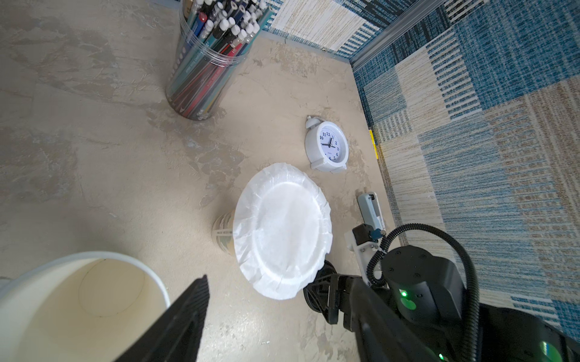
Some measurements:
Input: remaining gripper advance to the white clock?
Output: ~393 mm
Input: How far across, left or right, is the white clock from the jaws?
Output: 110 mm to the right
